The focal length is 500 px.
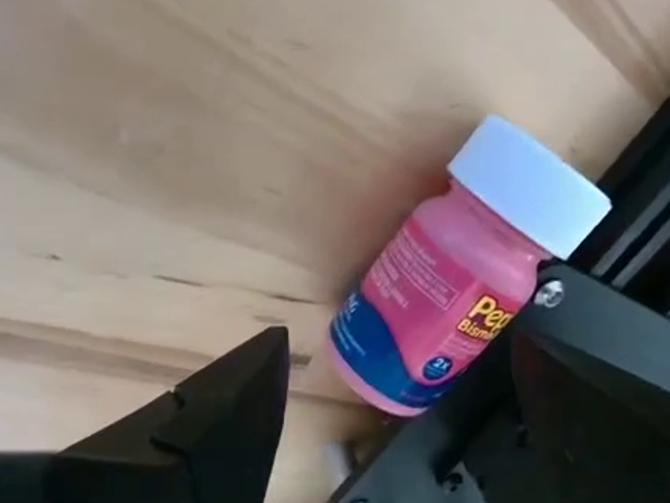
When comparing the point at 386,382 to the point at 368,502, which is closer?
the point at 386,382

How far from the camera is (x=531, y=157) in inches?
4.45

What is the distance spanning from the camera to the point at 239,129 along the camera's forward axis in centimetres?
11.8

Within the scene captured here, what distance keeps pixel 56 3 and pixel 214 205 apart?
51mm

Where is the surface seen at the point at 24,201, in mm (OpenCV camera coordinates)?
(-68, -11, 114)

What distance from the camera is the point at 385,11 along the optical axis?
11.3 centimetres

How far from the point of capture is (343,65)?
0.384 feet

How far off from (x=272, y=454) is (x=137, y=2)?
0.09 metres

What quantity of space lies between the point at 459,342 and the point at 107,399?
0.10m

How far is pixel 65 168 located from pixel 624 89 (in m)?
0.15

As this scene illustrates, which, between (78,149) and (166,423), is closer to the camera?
(166,423)

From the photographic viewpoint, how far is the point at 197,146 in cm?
11.8

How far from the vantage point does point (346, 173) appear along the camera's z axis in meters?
0.13

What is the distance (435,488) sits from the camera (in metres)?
0.19

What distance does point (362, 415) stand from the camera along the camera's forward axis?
7.53 inches

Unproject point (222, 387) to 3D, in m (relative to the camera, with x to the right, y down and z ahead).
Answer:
(-0.017, 0.020, 0.076)
